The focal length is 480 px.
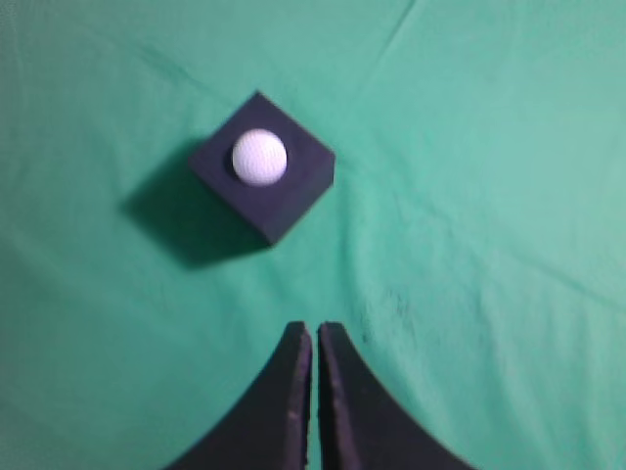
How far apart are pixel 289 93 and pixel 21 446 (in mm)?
382

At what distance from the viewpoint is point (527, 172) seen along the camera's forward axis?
1.442 feet

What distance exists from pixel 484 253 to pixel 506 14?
0.242 m

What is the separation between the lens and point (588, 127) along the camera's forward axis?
448mm

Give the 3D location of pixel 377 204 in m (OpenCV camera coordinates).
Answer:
(0.056, -0.012, 0.437)

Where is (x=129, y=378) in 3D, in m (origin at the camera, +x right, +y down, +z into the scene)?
(-0.156, 0.135, 0.406)

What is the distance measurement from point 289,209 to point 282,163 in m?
0.039

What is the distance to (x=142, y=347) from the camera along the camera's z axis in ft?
1.352

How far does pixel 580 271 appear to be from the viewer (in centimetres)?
41.7

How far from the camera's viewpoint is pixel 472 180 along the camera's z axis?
0.439 m

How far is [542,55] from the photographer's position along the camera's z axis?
0.467 m

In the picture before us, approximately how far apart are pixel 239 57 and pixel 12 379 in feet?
1.158

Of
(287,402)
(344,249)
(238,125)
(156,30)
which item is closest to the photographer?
(287,402)

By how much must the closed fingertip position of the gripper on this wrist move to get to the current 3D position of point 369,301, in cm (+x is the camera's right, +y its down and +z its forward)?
(4.8, 4.7, 29.5)

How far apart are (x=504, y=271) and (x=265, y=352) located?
217mm

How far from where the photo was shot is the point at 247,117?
0.372 meters

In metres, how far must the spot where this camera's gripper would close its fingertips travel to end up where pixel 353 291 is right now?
0.302

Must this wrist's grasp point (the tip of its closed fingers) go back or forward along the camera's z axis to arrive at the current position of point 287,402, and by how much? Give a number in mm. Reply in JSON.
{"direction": "back", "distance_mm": 43}

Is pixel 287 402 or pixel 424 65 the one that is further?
pixel 424 65

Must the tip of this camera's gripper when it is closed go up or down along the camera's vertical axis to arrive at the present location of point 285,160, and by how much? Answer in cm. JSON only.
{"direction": "up", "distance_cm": 6.8}

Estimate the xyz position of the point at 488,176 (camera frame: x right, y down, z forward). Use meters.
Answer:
(0.158, -0.037, 0.440)

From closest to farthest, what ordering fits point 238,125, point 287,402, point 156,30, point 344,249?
point 287,402, point 238,125, point 344,249, point 156,30

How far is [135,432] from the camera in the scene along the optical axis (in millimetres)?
395

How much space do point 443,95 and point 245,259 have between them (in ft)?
0.797

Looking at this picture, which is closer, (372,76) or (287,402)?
(287,402)

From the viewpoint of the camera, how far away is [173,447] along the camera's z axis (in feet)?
1.285
